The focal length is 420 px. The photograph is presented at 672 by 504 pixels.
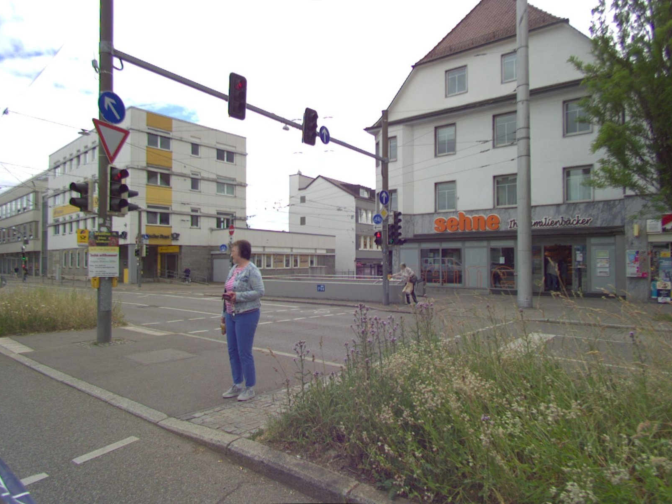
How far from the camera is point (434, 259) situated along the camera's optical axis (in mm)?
31785

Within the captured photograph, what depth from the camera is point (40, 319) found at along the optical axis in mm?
9125

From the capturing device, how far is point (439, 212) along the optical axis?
2251 cm

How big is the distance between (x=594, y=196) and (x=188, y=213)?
107 feet

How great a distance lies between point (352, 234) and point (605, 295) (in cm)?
3955

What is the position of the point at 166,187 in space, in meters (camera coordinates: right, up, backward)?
(-15.58, 5.71, -37.84)

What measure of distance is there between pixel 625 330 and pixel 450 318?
4.31 metres

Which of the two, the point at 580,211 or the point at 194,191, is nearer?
the point at 580,211

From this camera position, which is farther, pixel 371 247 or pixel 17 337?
pixel 371 247

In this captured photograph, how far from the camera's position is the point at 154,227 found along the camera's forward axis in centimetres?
3685

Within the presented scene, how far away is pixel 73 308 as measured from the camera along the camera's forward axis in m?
9.54

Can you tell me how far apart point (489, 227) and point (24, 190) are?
6521 cm

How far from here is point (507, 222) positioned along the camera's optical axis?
2058 cm

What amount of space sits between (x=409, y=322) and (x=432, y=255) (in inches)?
827

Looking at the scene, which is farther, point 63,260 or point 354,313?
point 63,260

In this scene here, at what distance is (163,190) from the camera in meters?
37.5

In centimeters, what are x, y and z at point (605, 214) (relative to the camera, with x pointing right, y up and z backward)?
(1148, 156, -1836)

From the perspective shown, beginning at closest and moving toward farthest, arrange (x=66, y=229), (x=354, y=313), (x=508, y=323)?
(x=508, y=323) < (x=354, y=313) < (x=66, y=229)

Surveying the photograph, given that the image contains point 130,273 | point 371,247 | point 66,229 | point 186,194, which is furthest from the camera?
point 371,247

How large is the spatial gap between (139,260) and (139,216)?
11.0 ft

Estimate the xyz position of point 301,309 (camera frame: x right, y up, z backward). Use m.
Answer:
(-1.28, -2.07, -15.56)

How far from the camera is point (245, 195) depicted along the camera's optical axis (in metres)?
44.6

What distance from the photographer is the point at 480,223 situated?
21.2 metres
